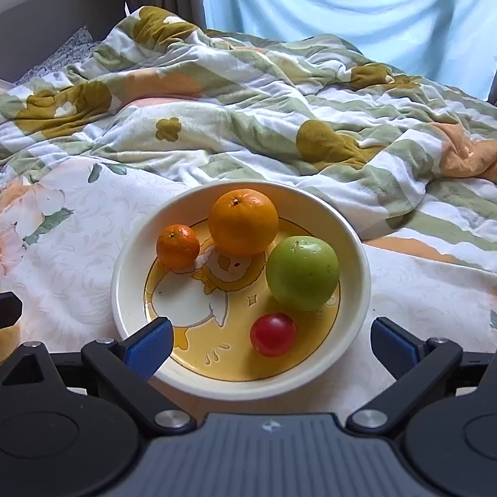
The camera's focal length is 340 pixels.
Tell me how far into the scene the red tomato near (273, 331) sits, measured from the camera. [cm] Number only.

22

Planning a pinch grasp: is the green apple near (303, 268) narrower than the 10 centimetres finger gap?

yes

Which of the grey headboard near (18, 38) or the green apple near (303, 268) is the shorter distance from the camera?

green apple

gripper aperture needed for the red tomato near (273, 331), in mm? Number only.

31

